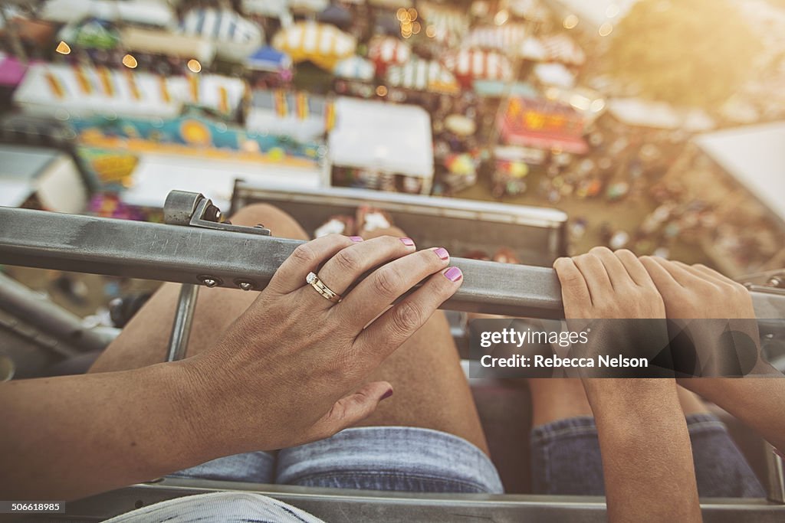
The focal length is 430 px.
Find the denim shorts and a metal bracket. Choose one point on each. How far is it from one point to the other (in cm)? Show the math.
Denim shorts: pixel (367, 462), depth ~ 44.6 cm
Metal bracket: pixel (201, 214), depth ~ 35.9 cm
Offset in the image plane ~ 28.3 cm
Depth offset = 44.6 - 35.9 = 8.7 cm
Distance = sqrt(offset in the image plane**2 + depth offset**2) = sqrt(28.3**2 + 8.7**2) = 29.6 cm
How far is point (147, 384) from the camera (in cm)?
32.2
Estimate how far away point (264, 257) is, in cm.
34.5
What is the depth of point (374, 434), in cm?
47.1
